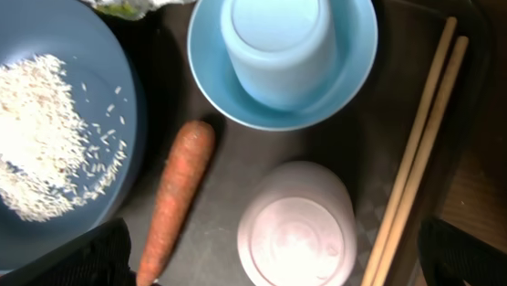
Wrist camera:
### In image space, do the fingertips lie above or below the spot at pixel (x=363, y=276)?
above

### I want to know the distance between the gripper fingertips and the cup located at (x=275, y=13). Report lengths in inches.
~4.2 inches

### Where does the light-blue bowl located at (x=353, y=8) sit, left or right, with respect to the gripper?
right

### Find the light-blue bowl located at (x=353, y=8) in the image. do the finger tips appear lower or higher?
lower

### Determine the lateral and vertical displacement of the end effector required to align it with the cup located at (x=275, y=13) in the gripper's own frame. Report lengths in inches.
0.2 inches right; 2.5 inches up

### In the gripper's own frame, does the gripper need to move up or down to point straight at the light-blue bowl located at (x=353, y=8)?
up

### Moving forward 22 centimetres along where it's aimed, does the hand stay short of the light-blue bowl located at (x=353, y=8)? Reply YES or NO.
NO

